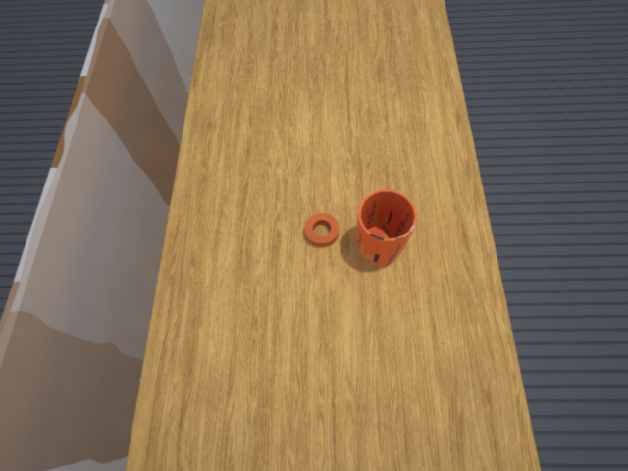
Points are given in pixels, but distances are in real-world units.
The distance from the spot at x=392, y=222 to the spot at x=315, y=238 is 13 cm.
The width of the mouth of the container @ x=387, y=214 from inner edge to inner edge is 8 cm.
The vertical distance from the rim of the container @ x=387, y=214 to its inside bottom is 11 cm.
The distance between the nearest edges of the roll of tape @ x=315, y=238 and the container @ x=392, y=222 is 3 cm.
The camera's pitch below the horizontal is 65 degrees.
